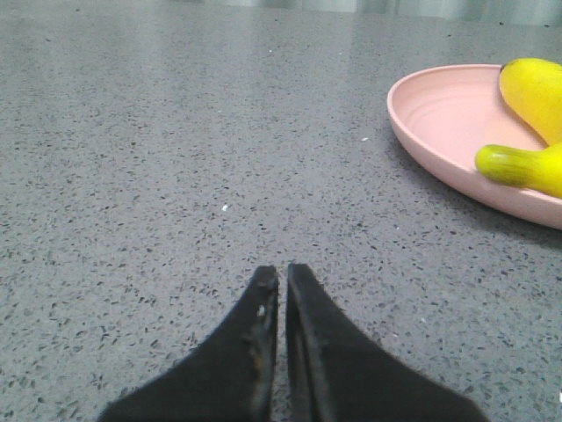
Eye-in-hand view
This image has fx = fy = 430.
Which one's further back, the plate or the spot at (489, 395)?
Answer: the plate
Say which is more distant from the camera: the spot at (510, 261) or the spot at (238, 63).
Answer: the spot at (238, 63)
